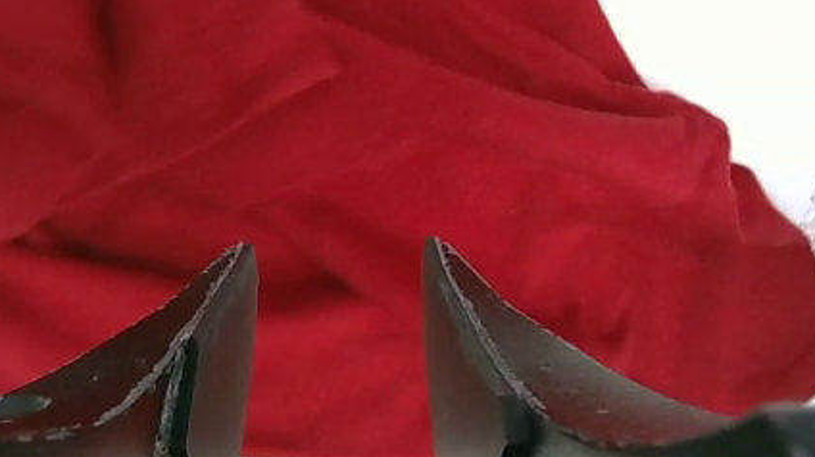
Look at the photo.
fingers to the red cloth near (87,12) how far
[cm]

The gap between the jaw tips and the red cloth is about 7.8 cm.

